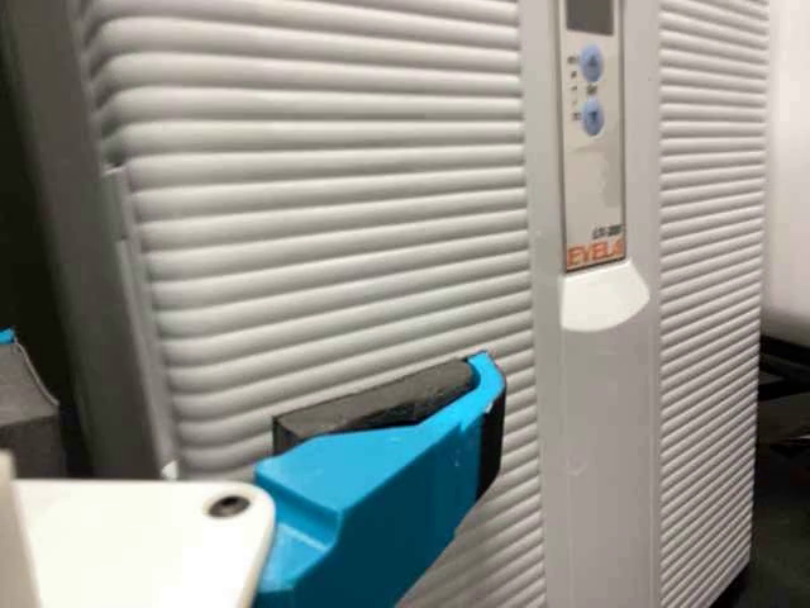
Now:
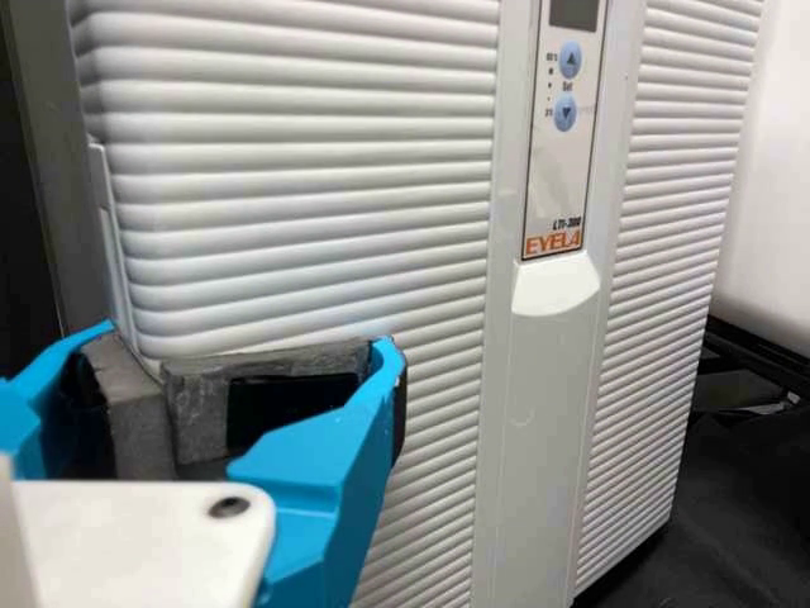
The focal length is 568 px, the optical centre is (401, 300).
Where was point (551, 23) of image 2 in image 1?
[568, 27]
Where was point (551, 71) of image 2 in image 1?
[574, 75]
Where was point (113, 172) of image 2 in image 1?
[132, 193]
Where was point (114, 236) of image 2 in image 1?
[135, 267]
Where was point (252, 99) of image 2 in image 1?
[274, 105]
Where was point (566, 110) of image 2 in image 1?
[593, 114]
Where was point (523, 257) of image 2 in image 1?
[567, 269]
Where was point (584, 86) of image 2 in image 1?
[608, 89]
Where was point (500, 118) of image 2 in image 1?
[529, 122]
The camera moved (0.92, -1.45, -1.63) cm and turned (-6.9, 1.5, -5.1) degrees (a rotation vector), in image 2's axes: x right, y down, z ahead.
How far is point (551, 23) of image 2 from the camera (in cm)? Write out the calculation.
Match in image 1: (568, 27)
Lens distortion: small
Corrected for the turn = (568, 27) rotated by (6.9, -1.5, 5.1) degrees = (591, -43)
Parallax in y = -43 - 23 = -66 px
Pixels from centre = -43 - 300 = -343 px
Depth = (focal length * move down - pixels from centre * move ahead) / parallax = (568 * (-1.45) - (-343) * (-1.63)) / (-66) = (-823.6 - 559.09) / (-66) = -1382.69 / (-66) = 20.9 cm
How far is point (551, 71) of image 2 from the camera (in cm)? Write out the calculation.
Match in image 1: (574, 75)
Lens distortion: small
Corrected for the turn = (574, 75) rotated by (6.9, -1.5, 5.1) degrees = (590, 11)
Parallax in y = 11 - 71 = -60 px
Pixels from centre = 11 - 300 = -289 px
Depth = (focal length * move down - pixels from centre * move ahead) / parallax = (568 * (-1.45) - (-289) * (-1.63)) / (-60) = (-823.6 - 471.07) / (-60) = -1294.67 / (-60) = 21.6 cm
